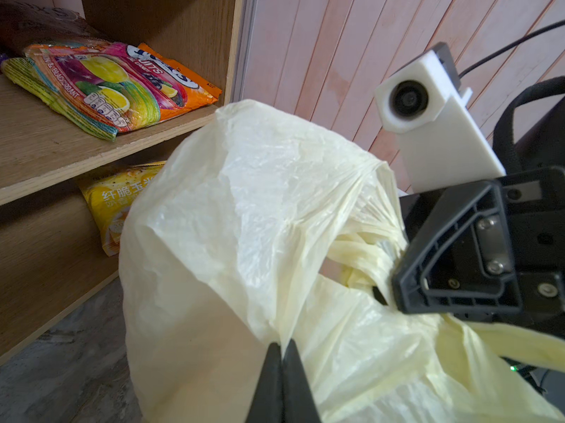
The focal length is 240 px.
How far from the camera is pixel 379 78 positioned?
58.0 centimetres

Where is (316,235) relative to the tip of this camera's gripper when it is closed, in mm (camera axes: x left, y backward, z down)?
(-16, -8, -44)

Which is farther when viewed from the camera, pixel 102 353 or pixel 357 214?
pixel 102 353

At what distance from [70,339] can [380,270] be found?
0.324m

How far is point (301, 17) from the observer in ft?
1.988

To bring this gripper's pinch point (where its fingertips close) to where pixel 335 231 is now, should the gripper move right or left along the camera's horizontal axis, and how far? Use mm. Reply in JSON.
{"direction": "right", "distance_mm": 24}

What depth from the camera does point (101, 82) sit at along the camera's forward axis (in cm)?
22.4

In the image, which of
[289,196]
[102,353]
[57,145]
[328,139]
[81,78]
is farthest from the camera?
[102,353]

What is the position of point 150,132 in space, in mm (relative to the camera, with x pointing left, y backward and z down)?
(134, -243, -75)

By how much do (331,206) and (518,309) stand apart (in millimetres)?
108

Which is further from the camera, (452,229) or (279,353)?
(452,229)

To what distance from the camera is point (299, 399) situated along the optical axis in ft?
0.206

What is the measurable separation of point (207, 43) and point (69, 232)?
284 millimetres

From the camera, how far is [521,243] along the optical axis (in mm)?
127

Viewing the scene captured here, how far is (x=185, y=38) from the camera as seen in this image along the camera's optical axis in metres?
0.302

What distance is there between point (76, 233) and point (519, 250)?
0.436 metres

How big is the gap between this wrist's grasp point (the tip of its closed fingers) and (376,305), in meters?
0.044

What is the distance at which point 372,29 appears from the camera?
21.57 inches

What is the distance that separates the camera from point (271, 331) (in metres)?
0.085

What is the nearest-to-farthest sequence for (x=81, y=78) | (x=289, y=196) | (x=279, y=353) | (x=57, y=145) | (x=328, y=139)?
(x=279, y=353), (x=289, y=196), (x=328, y=139), (x=57, y=145), (x=81, y=78)

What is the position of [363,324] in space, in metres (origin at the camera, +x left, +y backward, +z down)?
(-0.032, -0.093, 0.042)

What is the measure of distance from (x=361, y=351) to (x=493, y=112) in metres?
0.635

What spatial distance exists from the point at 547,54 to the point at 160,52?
65.7cm

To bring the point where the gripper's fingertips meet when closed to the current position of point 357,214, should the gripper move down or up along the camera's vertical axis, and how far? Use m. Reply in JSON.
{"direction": "up", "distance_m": 0.052}

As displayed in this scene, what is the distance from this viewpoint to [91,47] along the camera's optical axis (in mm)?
279

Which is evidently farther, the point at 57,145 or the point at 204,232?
the point at 57,145

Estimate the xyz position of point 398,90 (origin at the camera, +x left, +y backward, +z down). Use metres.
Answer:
(-0.068, -0.142, -0.067)
